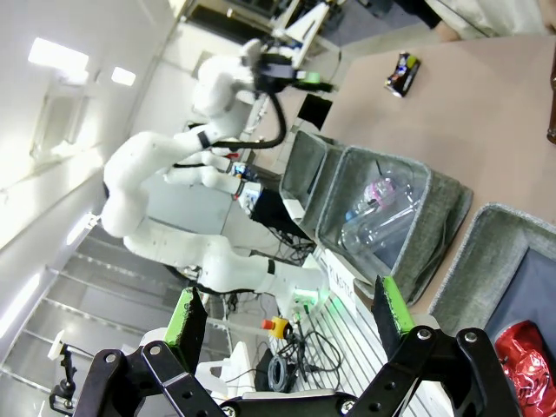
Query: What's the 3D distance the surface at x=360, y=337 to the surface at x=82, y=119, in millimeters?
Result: 3904
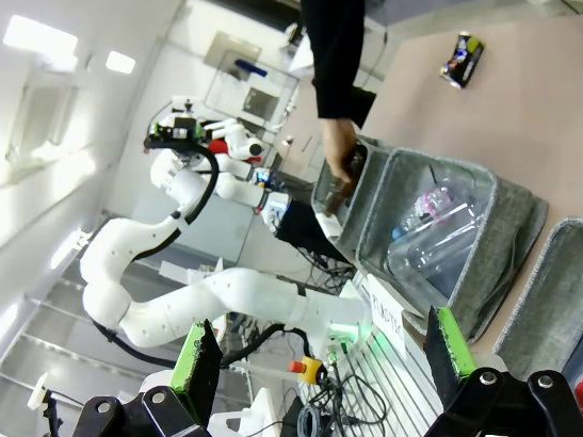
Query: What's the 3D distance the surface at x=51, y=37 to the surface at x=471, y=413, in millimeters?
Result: 3568
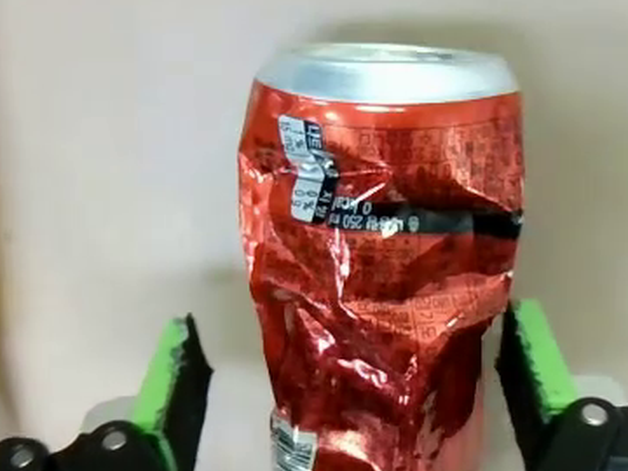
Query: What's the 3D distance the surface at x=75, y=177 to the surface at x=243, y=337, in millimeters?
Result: 66
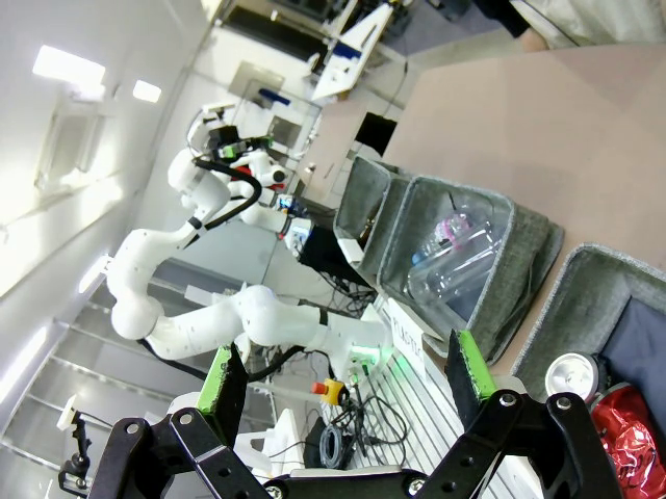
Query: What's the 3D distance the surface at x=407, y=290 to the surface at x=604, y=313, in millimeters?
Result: 395
